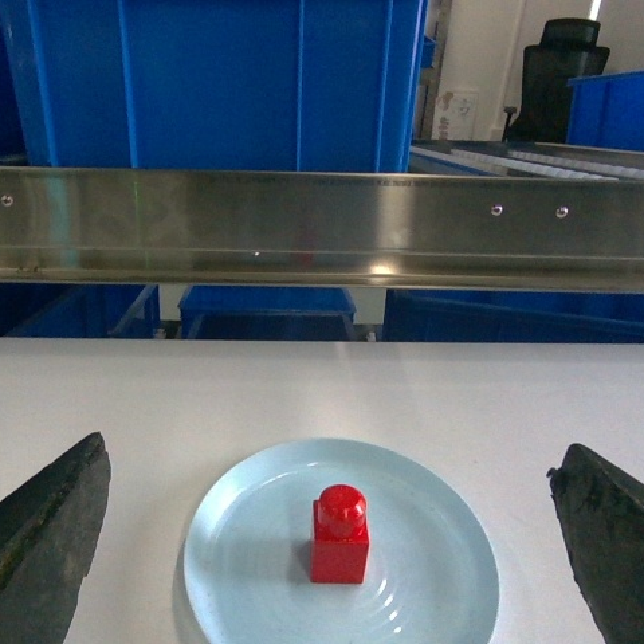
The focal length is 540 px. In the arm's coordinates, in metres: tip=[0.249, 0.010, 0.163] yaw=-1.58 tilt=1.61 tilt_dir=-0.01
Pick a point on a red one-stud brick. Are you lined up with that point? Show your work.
Red one-stud brick: at (341, 535)
Where the gripper would land if it went straight down: below the picture
Gap right in the picture ≈ 0.024 m
Gap up in the picture ≈ 0.124 m
Picture right, in the arm's axes = (cos(yaw), sin(yaw)) = (cos(-1.58), sin(-1.58)) = (-0.009, -1.000)
Picture up, in the arm's axes = (-sin(yaw), cos(yaw)) = (1.000, -0.009)
Move = gap right × picture right + gap up × picture up = 0.024 × (-0.009, -1.000) + 0.124 × (1.000, -0.009) = (0.124, -0.025) m
Goal = tip + move = (0.249, 0.010) + (0.124, -0.025) = (0.373, -0.015) m
Distance to move = √(0.124² + (-0.025)²) = 0.126 m
Lined up (within 0.02 m)? 0.126 ≥ 0.02, so no
